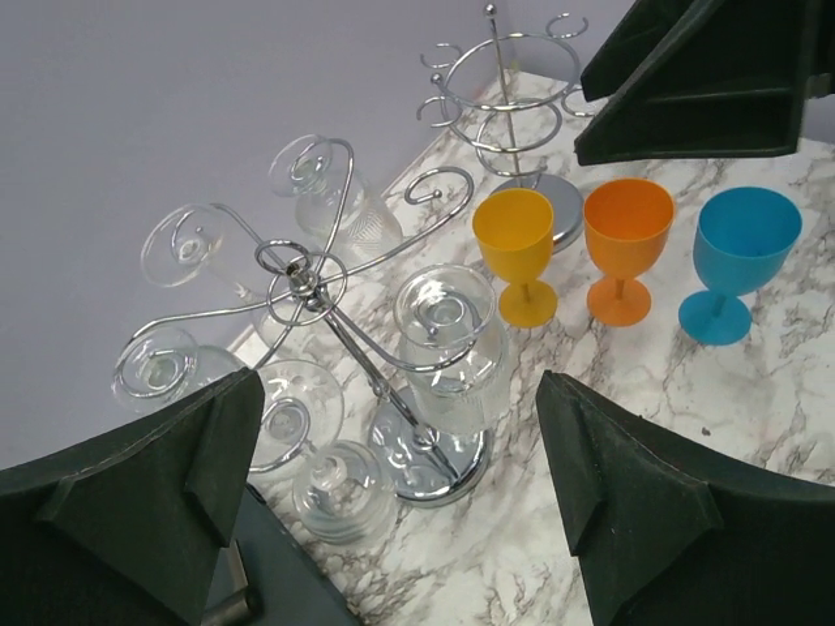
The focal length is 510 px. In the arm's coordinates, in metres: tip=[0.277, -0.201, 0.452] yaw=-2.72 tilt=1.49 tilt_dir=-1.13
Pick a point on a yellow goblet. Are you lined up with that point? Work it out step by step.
Yellow goblet: pixel (514, 221)
Where the gripper would land if lowered straight down: (529, 589)
Offset right in the picture: about 0.039 m (measured parallel to the ground, though from here the point appears left of the landing spot)
Offset up in the picture: about 0.342 m
Picture right, in the arm's axes = (cos(yaw), sin(yaw)) = (cos(-2.72), sin(-2.72)) = (-0.912, -0.409)
Picture up, in the arm's axes = (-sin(yaw), cos(yaw)) = (0.409, -0.912)
Move = offset right * picture right + offset up * picture up = 0.039 * (-0.912, -0.409) + 0.342 * (0.409, -0.912) = (0.104, -0.328) m
Target = tip + move = (0.277, -0.201) + (0.104, -0.328) = (0.381, -0.529) m
Distance to move = sqrt(0.104^2 + (-0.328)^2) = 0.344 m
Lined up (within 0.02 m)? 0.344 >= 0.02, so no
